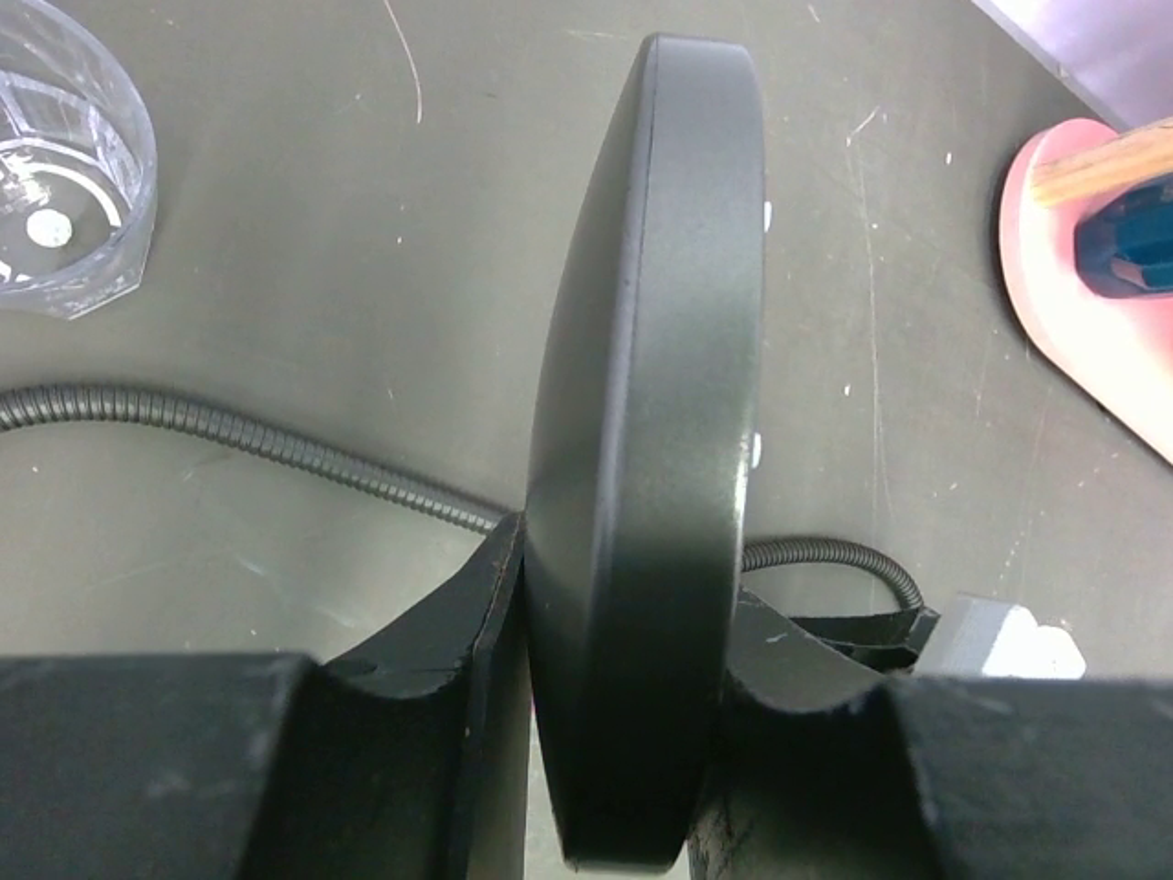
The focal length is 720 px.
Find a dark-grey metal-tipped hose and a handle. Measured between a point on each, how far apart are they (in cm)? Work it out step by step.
Dark-grey metal-tipped hose: pixel (46, 404), depth ~ 25.1 cm
Handle: pixel (1139, 156), depth ~ 41.4 cm
Difference in the image plane ~ 53.5 cm
Depth difference = 41.4 - 25.1 = 16.3 cm
Distance = sqrt(difference in the image plane**2 + depth difference**2) = sqrt(53.5**2 + 16.3**2) = 55.9 cm
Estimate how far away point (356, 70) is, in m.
0.31
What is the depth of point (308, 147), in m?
0.30
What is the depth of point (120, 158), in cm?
26.4
